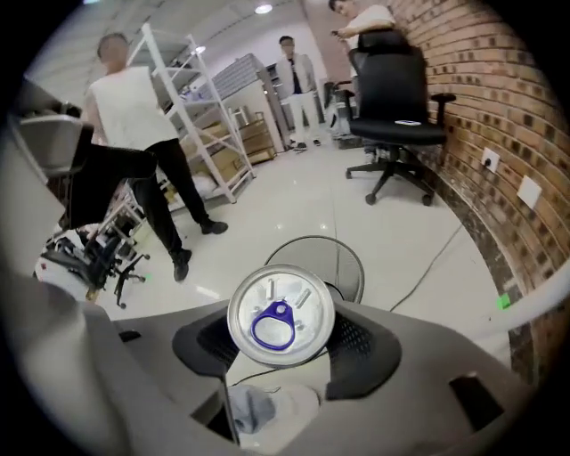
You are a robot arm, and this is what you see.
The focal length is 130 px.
distance from camera to the point at (399, 240), in inches? Round it. Approx. 21 in
distance from camera to the silver can at (280, 316), in inches? Round it. Approx. 3 in
distance from camera to the point at (171, 232), in inches? Round it. Approx. 28 in
distance from camera to the point at (171, 283), in inches? Round it. Approx. 29 in
distance from camera to the point at (393, 276), in inches? Round it. Approx. 18 in
